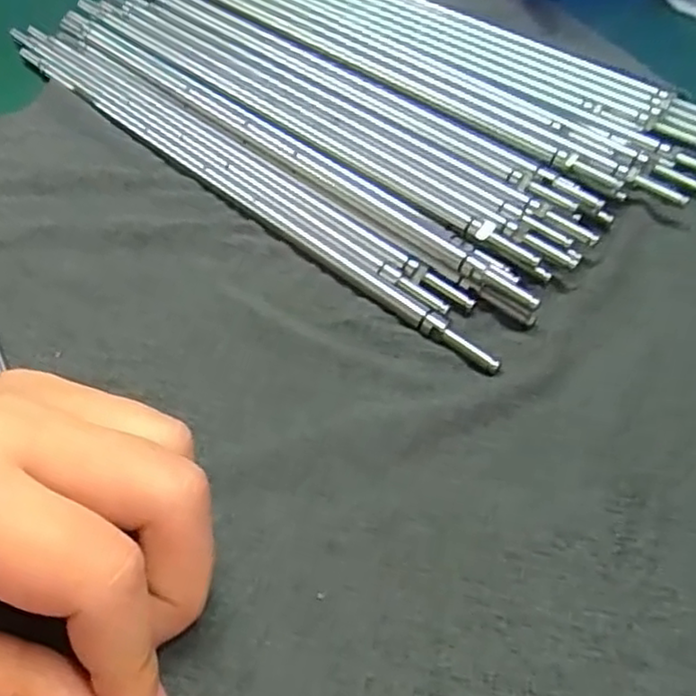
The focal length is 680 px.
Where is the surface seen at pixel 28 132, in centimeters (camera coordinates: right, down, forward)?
(-14.4, -9.7, 28.1)

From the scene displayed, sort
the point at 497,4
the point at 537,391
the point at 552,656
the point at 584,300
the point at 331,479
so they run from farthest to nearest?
the point at 497,4, the point at 584,300, the point at 537,391, the point at 331,479, the point at 552,656

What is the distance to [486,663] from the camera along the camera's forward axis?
0.171 meters

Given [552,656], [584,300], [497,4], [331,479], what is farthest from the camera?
[497,4]

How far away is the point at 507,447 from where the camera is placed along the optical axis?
0.207 metres

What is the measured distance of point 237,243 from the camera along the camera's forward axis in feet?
0.820

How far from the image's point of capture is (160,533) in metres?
0.145

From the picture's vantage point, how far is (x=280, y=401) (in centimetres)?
21.0

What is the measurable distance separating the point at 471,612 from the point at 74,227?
18.6cm

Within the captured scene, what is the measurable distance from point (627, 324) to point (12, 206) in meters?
0.231

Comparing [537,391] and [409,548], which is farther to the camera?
[537,391]

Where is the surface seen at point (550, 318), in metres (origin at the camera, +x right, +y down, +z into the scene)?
(0.066, -0.011, 0.238)

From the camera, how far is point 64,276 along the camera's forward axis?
234mm

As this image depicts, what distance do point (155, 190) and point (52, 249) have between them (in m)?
0.050

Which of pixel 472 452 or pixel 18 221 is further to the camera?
pixel 18 221

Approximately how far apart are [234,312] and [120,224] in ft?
0.207

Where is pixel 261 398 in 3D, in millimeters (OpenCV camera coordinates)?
(-27, 15, 210)

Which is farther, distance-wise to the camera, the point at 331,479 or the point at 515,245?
the point at 515,245

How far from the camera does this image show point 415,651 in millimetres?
171

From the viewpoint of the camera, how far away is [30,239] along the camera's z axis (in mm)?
241

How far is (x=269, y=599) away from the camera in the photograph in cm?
17.3

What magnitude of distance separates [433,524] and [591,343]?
0.084m

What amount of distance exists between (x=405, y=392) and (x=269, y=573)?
7.0cm
